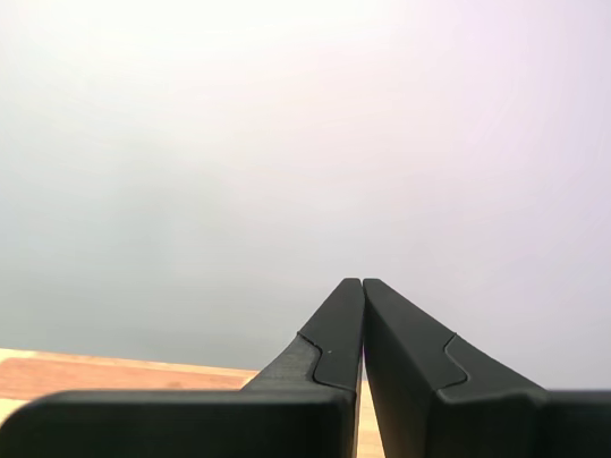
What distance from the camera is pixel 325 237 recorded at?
41.07 inches

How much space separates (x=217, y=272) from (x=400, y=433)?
103.1 cm

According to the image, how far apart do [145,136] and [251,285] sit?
41.9 cm

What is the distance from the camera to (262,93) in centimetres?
98.6

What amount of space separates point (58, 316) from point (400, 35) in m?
1.05

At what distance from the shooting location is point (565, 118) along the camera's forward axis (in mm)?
947

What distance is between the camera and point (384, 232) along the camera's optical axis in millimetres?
1030

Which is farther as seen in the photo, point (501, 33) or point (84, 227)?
point (84, 227)

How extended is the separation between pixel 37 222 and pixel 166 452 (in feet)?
4.00

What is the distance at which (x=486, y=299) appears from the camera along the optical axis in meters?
1.04

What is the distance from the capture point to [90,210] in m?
1.07

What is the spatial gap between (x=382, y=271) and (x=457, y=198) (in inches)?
9.44

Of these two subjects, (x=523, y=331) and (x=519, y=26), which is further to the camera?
(x=523, y=331)

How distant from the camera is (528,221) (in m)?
1.00

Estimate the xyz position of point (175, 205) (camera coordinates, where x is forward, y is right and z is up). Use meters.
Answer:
(1.053, -0.302, 0.055)

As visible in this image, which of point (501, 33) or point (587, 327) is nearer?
point (501, 33)

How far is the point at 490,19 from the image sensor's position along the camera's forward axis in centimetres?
91.9

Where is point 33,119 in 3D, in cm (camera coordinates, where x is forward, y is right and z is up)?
(103.6, -62.0, 25.0)

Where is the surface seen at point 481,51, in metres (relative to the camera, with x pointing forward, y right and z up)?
(0.933, 0.378, 0.382)

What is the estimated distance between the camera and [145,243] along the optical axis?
1.08 metres

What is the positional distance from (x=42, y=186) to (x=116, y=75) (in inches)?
12.49
